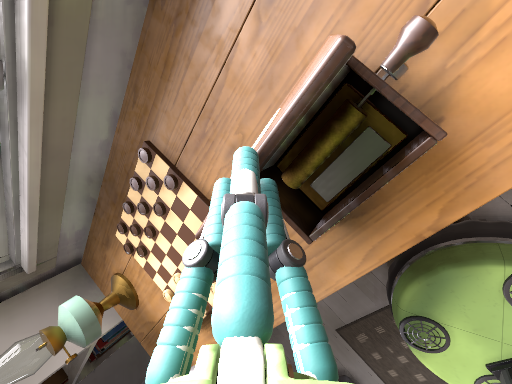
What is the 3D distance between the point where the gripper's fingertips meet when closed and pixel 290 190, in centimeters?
18.5

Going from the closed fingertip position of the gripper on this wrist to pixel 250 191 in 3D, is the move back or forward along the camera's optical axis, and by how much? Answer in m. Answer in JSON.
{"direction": "back", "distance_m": 0.039}

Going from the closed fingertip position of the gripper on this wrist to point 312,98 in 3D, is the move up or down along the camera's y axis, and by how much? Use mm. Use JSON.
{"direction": "up", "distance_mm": 44}

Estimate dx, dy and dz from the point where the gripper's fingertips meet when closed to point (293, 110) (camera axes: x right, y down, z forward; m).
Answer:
(0.025, -0.040, -0.010)

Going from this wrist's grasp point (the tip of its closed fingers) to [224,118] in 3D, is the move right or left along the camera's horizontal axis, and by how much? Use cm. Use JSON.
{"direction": "left", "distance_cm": 4.1}

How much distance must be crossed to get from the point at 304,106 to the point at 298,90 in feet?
0.04

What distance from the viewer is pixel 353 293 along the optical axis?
1.14m

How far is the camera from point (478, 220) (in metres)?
0.79

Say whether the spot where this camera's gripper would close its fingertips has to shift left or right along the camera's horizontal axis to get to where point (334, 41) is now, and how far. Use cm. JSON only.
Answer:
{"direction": "right", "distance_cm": 4.1}

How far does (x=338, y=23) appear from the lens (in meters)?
0.25

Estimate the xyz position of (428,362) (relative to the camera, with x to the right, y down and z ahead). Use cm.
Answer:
(57.9, 57.2, 80.9)

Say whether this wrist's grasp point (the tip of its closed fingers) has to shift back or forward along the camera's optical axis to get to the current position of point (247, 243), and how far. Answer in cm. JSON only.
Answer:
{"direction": "back", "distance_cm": 6.8}

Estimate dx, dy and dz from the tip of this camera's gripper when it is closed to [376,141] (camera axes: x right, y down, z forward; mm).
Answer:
(124, -48, 105)

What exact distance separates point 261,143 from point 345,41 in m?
0.06

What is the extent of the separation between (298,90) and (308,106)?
1.2cm

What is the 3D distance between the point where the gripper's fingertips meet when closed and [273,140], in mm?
31

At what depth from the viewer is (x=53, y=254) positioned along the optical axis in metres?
0.74

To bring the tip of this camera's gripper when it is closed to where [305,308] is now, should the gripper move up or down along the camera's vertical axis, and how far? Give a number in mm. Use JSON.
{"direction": "down", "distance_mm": 46}

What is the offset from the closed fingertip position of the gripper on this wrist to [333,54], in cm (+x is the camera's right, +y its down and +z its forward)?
(4.0, -5.9, -2.6)

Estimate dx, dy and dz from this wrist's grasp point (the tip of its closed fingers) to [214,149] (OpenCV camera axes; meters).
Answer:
(-0.060, -0.066, 0.251)
